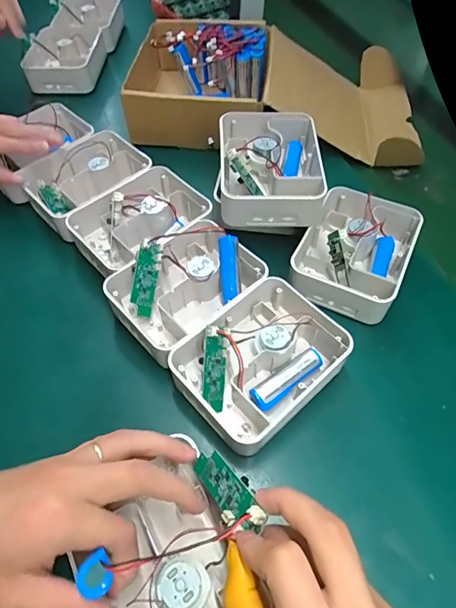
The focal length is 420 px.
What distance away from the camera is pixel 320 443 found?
33.8 cm

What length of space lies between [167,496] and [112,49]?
0.712 m

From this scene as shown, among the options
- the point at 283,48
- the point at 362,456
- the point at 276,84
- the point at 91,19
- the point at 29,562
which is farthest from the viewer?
the point at 91,19

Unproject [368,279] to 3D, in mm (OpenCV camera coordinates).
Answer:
(128, -22, 382)

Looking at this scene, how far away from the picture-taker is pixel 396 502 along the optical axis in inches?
12.18

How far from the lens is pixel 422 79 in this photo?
862mm

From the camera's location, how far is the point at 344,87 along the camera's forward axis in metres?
0.631

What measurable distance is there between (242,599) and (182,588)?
2.01 inches

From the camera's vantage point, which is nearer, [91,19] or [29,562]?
[29,562]

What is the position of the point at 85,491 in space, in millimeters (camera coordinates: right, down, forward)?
(-81, 107, 239)

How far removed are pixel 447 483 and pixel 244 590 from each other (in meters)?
0.186

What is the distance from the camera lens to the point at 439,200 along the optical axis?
0.516 meters

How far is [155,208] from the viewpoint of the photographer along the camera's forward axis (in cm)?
43.2

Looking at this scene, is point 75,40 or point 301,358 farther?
point 75,40

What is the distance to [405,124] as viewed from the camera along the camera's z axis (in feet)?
1.906

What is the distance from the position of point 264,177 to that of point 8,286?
284mm

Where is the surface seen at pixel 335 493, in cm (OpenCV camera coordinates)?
(8.1, 14.3, 31.7)

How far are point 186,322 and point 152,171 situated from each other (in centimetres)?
18.1

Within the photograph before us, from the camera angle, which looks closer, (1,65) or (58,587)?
(58,587)

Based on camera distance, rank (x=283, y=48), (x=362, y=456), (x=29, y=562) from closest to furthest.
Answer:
(x=29, y=562)
(x=362, y=456)
(x=283, y=48)

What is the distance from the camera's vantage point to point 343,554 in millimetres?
193

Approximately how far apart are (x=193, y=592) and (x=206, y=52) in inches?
23.21

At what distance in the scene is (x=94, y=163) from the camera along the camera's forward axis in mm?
476
